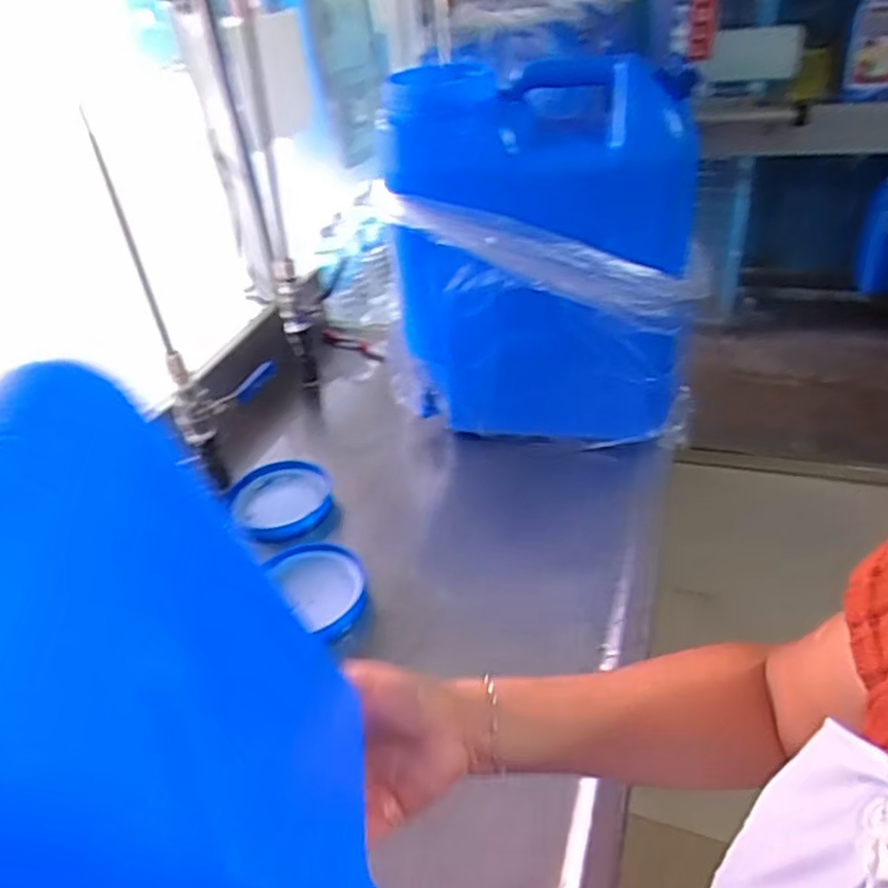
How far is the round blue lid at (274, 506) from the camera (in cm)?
84.3
